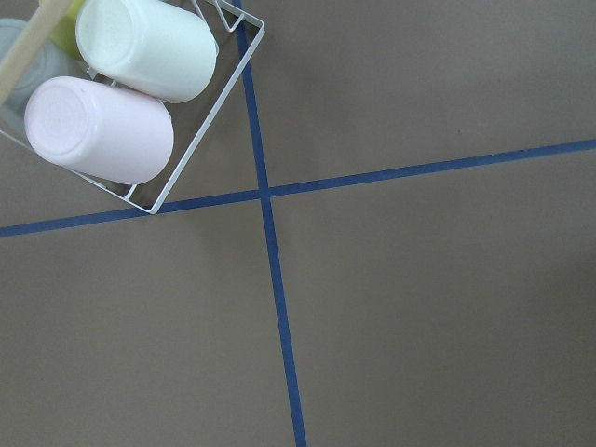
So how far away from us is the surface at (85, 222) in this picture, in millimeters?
It's roughly 430 millimeters from the lens.
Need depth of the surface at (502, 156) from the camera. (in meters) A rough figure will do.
Close to 0.44 meters.
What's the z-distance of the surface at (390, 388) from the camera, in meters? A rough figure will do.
About 0.41 meters from the camera.
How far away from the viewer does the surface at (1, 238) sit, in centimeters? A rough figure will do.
I'd estimate 43 centimeters.
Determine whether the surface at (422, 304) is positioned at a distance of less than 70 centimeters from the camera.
yes
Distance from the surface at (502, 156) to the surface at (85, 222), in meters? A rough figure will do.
About 0.42 meters, straight-line.
